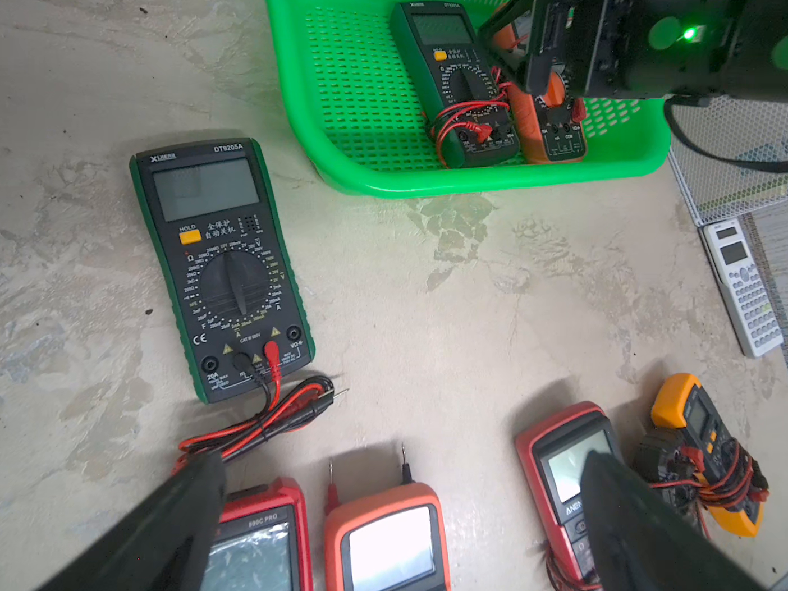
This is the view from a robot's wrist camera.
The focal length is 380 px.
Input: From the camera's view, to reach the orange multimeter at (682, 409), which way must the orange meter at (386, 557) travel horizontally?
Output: right
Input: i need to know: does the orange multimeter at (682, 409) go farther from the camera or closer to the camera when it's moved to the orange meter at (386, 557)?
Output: closer
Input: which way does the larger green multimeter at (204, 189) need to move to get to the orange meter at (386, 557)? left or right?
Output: right
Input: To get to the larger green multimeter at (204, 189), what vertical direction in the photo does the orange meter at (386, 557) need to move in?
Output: up
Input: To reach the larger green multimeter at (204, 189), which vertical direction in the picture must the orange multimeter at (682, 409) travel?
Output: up
